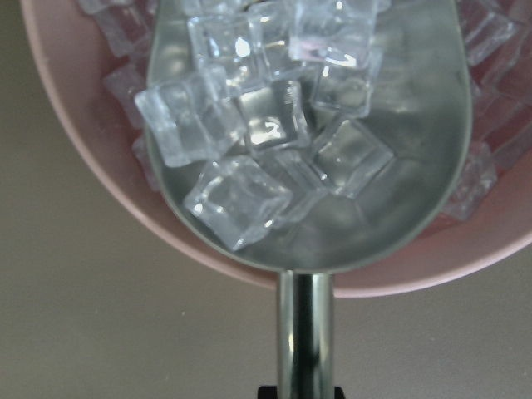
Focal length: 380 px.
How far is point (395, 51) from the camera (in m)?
0.125
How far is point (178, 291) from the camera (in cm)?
21.9
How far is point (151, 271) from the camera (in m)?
0.218
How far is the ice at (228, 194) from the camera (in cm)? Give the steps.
Real span: about 3.0 cm
Endpoints: (201, 171), (270, 229)
Apparent span = sqrt((270 - 201)^2 + (229 - 171)^2) = 90 px
Depth = focal length * real span / apparent span = 380 * 3.0 / 90 = 12.7 cm
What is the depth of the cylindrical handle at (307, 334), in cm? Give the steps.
Real span: about 1.7 cm
Endpoints: (278, 334), (332, 334)
Apparent span = 332 - 278 = 54 px
Depth = focal length * real span / apparent span = 380 * 1.7 / 54 = 12.0 cm
